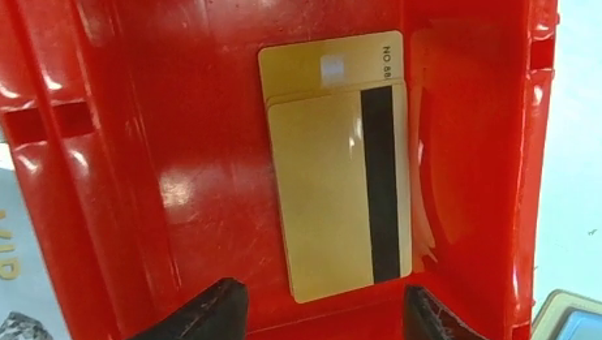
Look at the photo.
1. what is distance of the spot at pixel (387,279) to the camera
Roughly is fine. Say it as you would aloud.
Twenty-four centimetres.
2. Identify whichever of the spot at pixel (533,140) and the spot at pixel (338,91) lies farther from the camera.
The spot at pixel (338,91).
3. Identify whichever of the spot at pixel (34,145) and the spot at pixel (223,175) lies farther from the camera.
The spot at pixel (223,175).
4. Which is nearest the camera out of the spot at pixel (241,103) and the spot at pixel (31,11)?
The spot at pixel (31,11).
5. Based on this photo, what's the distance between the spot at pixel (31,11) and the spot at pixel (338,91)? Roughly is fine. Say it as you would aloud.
Twelve centimetres.
